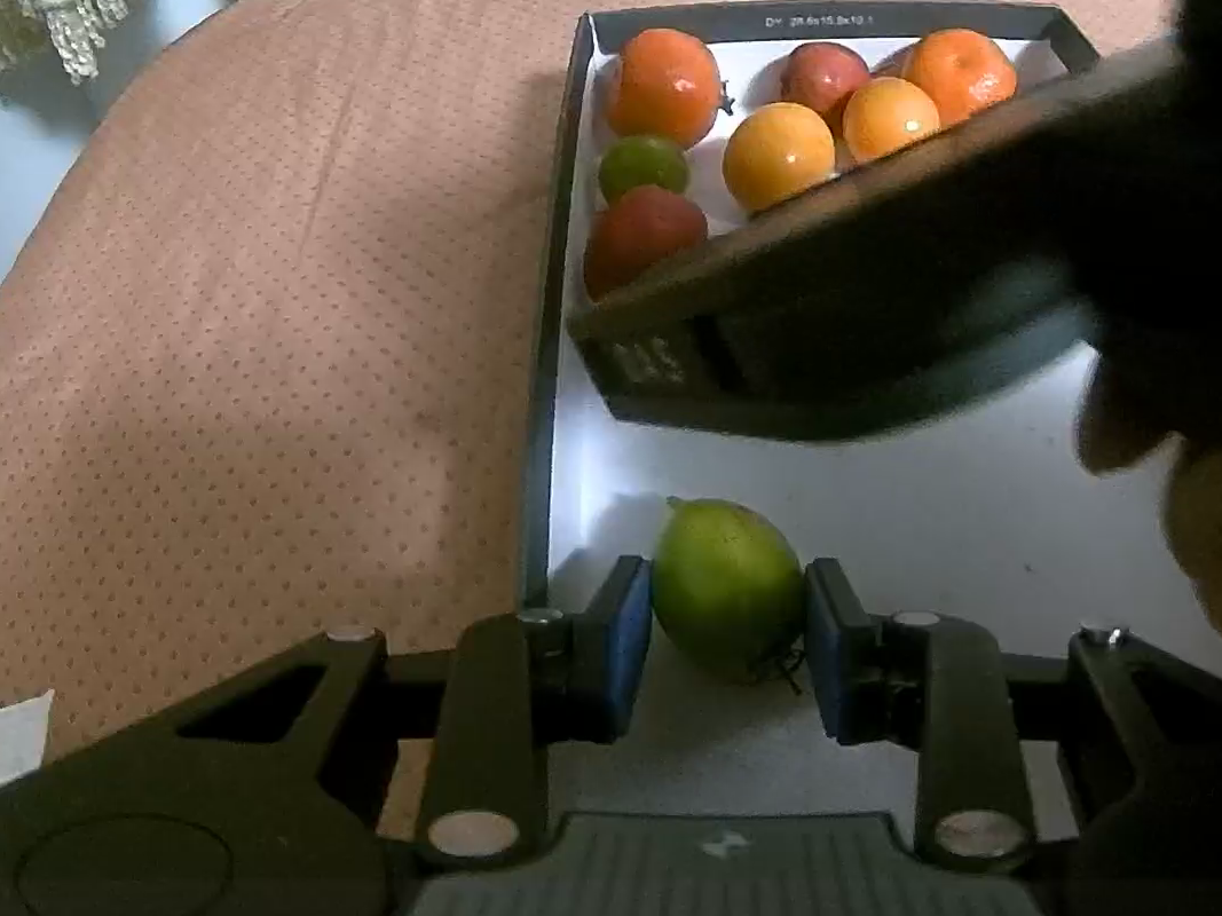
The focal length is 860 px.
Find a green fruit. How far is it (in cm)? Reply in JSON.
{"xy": [728, 603], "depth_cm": 14.5}
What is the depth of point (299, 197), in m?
0.279
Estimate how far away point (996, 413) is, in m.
0.213
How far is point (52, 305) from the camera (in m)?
0.248
